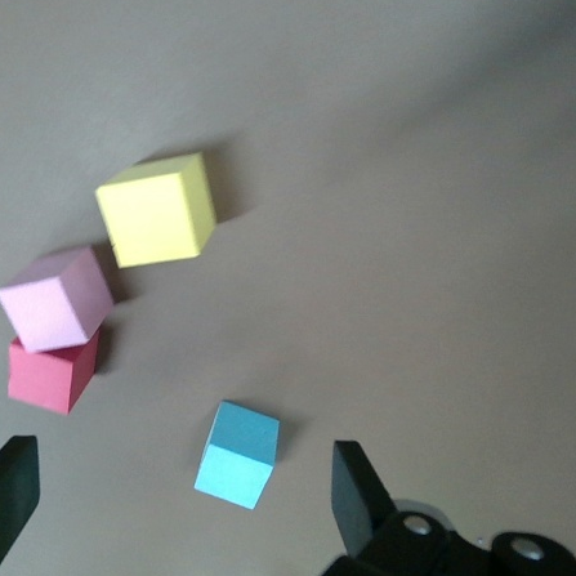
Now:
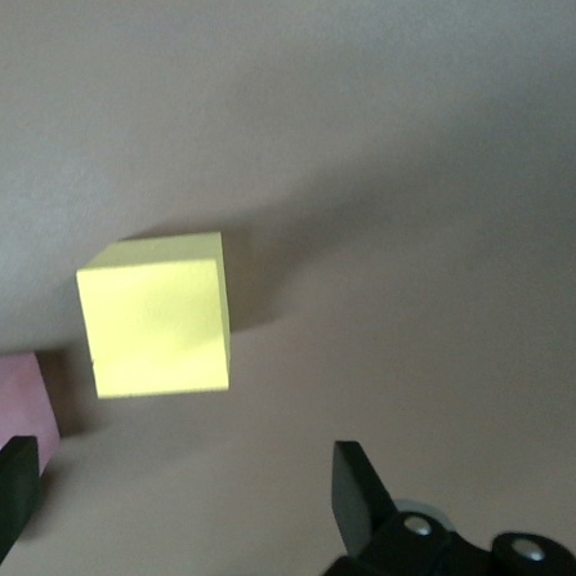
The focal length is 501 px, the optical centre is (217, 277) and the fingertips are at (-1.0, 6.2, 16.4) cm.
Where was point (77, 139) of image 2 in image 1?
[98, 96]
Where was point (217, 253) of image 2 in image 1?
[190, 170]
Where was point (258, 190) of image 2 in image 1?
[225, 120]
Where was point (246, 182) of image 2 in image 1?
[216, 116]
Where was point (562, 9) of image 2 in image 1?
out of view
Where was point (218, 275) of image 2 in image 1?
[184, 184]
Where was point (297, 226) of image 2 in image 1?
[255, 144]
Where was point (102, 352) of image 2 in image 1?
[118, 238]
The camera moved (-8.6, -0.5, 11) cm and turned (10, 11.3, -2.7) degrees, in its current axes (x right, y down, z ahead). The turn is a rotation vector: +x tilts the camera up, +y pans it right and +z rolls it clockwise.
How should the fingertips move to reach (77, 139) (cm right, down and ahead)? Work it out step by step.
Same point in image 1: (98, 96)
Lens distortion: small
Without the rotation = (98, 96) rotated by (-10, -11.3, 2.7) degrees = (3, 174)
Parallax in x = 3 − 77 = -74 px
Pixels from centre = 3 − 217 = -214 px
Depth = (focal length × move right − pixels from centre × move ahead) / parallax = (501 × (-8.6) − (-214) × 11) / (-74) = (-4308.6 − (-2354)) / (-74) = -1954.6 / (-74) = 26.4 cm
Right of the camera = (x − centre x) × depth / focal length = (77 − 217) × 26.4 / 501 = -7.4 cm
Down from the camera = (y − centre y) × depth / focal length = (139 − 277) × 26.4 / 501 = -7.3 cm
Offset = (right, down, depth) − fingertips = (-7.4, -7.3, 26.4) − (-1.0, 6.2, 16.4) = (-6.4, -13.5, 10.0) cm
Is that point where the fingertips would close? no
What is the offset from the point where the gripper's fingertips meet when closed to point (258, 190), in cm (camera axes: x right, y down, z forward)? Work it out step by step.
Same point in image 1: (225, 120)
Lens distortion: small
Without the rotation = (225, 120) rotated by (-10, -11.3, 2.7) degrees = (132, 209)
Parallax in x = 132 − 258 = -126 px
Pixels from centre = 132 − 217 = -85 px
Depth = (focal length × move right − pixels from centre × move ahead) / parallax = (501 × (-8.6) − (-85) × 11) / (-126) = (-4308.6 − (-935)) / (-126) = -3373.6 / (-126) = 26.8 cm
Right of the camera = (x − centre x) × depth / focal length = (258 − 217) × 26.8 / 501 = 2.2 cm
Down from the camera = (y − centre y) × depth / focal length = (190 − 277) × 26.8 / 501 = -4.7 cm
Offset = (right, down, depth) − fingertips = (2.2, -4.7, 26.8) − (-1.0, 6.2, 16.4) = (3.2, -10.9, 10.4) cm
Is that point where the fingertips would close? no
